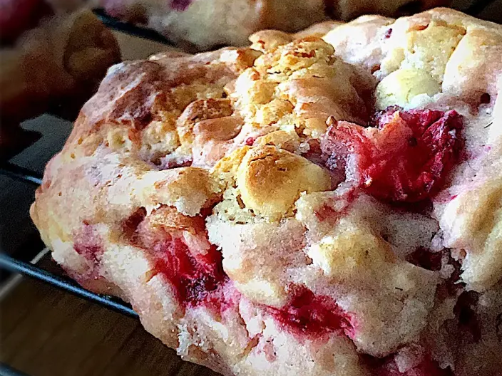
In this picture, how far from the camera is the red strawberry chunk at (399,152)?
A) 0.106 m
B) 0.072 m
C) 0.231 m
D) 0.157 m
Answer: D) 0.157 m
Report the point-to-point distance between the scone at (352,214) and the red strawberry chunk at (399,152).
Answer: 0.011 m
